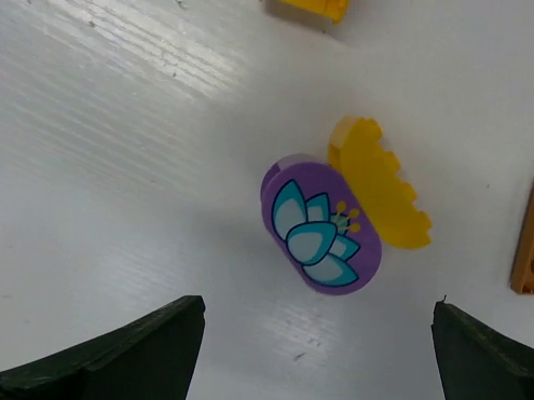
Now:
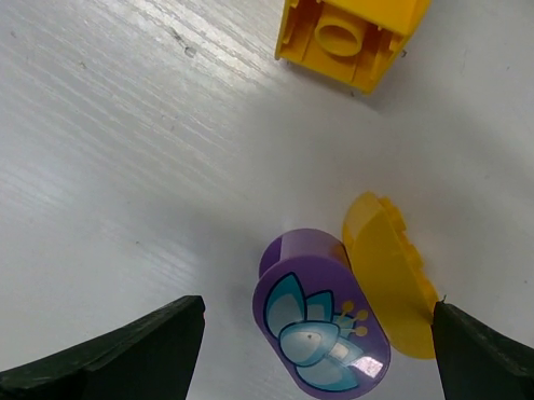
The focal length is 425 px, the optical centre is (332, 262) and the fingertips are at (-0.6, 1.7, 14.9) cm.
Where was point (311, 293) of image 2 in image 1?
[310, 196]
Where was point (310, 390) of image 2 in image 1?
[317, 287]
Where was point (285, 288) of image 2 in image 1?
[288, 194]
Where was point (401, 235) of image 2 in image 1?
[380, 143]
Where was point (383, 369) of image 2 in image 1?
[377, 260]
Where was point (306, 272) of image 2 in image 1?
[304, 177]
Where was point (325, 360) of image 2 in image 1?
[327, 257]
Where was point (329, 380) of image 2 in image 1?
[332, 275]
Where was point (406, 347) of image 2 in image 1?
[394, 240]
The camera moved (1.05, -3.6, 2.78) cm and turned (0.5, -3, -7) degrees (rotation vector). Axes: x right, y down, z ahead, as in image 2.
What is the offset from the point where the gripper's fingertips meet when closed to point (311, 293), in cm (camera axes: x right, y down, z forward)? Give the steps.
In image 1: (310, 196)
Lens distortion: small
With the camera's turn undone = (310, 196) rotated by (-0.5, 3, 7) degrees = (340, 199)
Disparity in y = 199 - 293 = -94 px
Pixels from centre = 199 - 262 = -63 px
Depth = (focal length × move down - pixels from centre × move ahead) / disparity = (425 × (-3.6) - (-63) × 2.78) / (-94) = (-1530 - (-175.14)) / (-94) = -1354.86 / (-94) = 14.4 cm
Right of the camera = (x - centre x) × depth / focal length = (311 - 332) × 14.4 / 425 = -0.7 cm
Down from the camera = (y - centre y) × depth / focal length = (293 - 262) × 14.4 / 425 = 1.1 cm
Offset = (right, down, depth) - fingertips = (-0.7, 1.1, 14.4) - (-0.6, 1.7, 14.9) = (-0.1, -0.6, -0.5) cm
Would closing now pinch that exact spot? yes
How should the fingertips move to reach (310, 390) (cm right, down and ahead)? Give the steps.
In image 1: (317, 287)
Lens distortion: small
With the camera's turn undone = (317, 287) rotated by (-0.5, 3, 7) degrees = (336, 290)
Disparity in y = 290 - 390 = -100 px
Pixels from centre = 290 - 262 = 28 px
Depth = (focal length × move down - pixels from centre × move ahead) / disparity = (425 × (-3.6) - 28 × 2.78) / (-100) = (-1530 - 77.84) / (-100) = -1607.84 / (-100) = 16.1 cm
Right of the camera = (x - centre x) × depth / focal length = (310 - 332) × 16.1 / 425 = -0.8 cm
Down from the camera = (y - centre y) × depth / focal length = (390 - 262) × 16.1 / 425 = 4.8 cm
Offset = (right, down, depth) - fingertips = (-0.8, 4.8, 16.1) - (-0.6, 1.7, 14.9) = (-0.2, 3.1, 1.2) cm
Would closing now pinch that exact spot? no
